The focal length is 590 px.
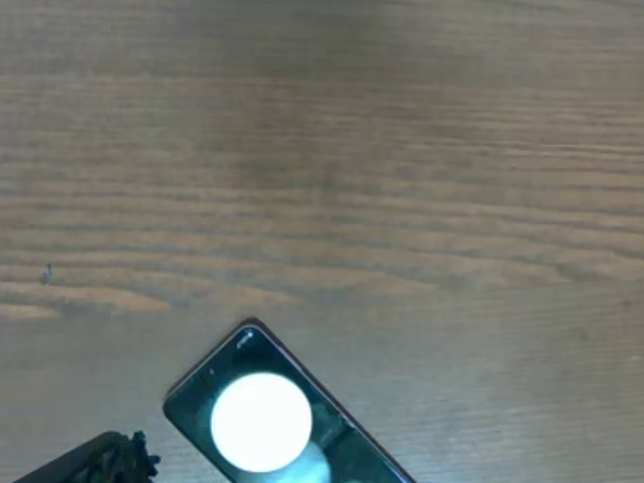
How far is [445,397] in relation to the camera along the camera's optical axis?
353 mm

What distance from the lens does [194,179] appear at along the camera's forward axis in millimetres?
367

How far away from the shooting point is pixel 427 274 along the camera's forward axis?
36.4 centimetres

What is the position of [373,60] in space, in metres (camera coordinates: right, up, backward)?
(0.034, 0.117, -0.383)

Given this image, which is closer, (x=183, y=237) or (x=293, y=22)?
(x=183, y=237)

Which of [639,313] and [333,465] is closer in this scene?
[333,465]

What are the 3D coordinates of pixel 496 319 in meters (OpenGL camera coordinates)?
(0.111, -0.049, -0.361)

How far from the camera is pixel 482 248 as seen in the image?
36.7 centimetres

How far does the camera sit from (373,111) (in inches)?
14.90

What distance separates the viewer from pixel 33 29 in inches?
14.85

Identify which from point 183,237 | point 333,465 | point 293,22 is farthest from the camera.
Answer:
point 293,22

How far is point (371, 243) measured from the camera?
36.5cm

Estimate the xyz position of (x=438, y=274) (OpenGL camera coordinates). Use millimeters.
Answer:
(74, -21, -364)

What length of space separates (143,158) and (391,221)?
153mm

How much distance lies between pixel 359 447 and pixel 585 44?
0.309 m

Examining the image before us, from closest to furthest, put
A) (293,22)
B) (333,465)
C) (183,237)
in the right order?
(333,465) → (183,237) → (293,22)

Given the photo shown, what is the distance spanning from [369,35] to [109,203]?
19.2cm

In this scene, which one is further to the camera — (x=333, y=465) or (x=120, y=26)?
(x=120, y=26)

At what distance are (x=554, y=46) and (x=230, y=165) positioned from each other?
9.16 inches

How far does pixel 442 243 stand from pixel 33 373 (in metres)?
0.247

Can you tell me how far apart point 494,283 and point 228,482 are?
19.8 centimetres

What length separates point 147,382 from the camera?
349 millimetres

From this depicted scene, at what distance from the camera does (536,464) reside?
0.348 m
